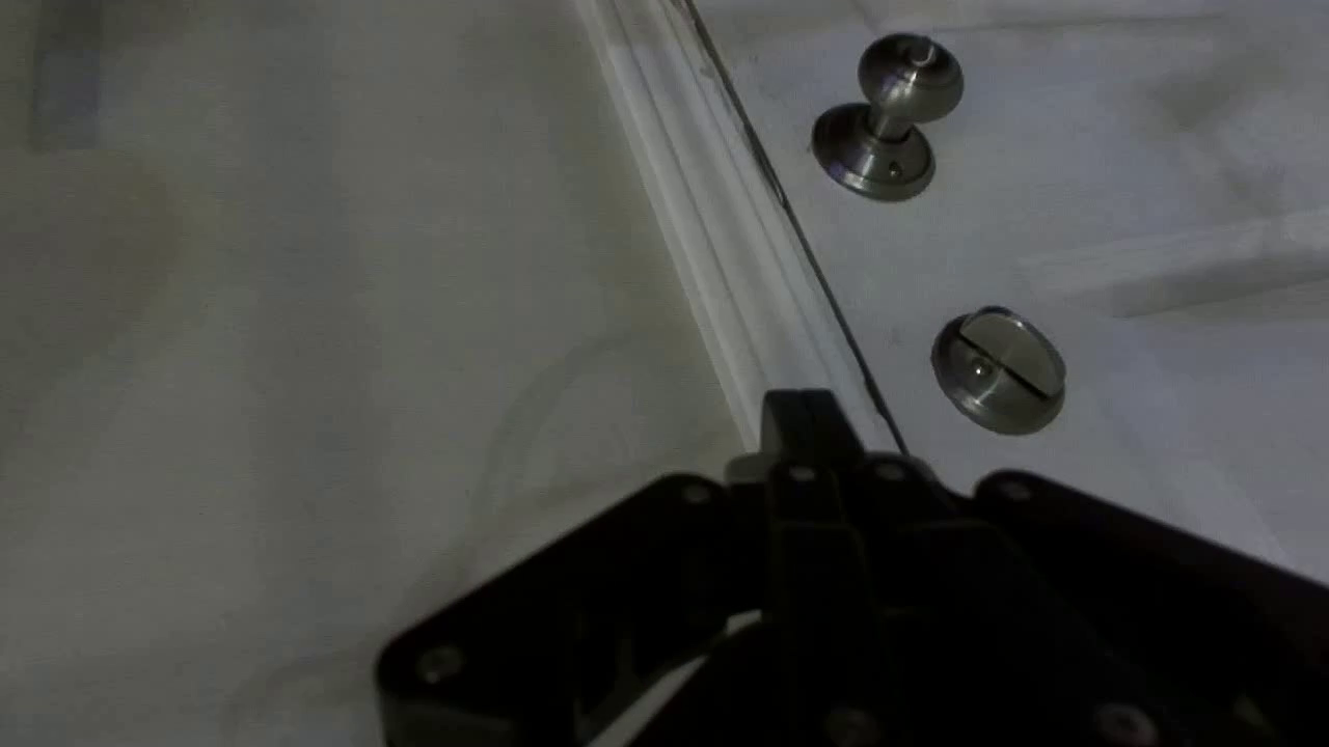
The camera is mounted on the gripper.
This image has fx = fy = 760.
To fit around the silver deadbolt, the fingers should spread 2.5 inches.
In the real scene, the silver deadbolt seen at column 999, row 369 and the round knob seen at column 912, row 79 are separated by 5.6 inches, point to point.
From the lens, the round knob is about 14.1 inches away.
